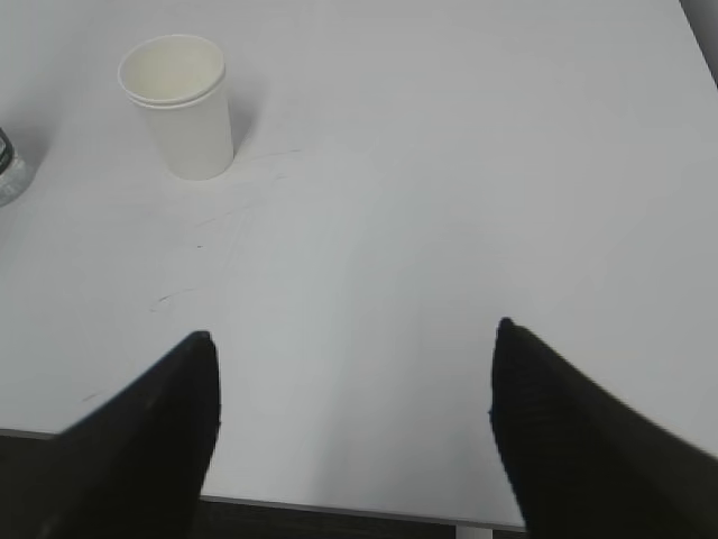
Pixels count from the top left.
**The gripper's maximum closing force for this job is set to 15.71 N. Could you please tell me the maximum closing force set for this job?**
15.71 N

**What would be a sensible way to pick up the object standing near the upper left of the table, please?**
Close the fingers gently around its sides and lift it straight up, keeping it upright.

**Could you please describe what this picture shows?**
A white table with some dark scuff marks holds a white tapered cup-like object near the upper left, with part of a shiny dark-and-silver object at the left edge and two dark gripper fingers at the bottom.

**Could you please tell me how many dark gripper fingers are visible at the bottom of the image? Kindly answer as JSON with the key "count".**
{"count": 2}

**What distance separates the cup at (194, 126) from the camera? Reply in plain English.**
Relative to the camera, the cup at (194, 126) sits at a depth of 39.0 cm.

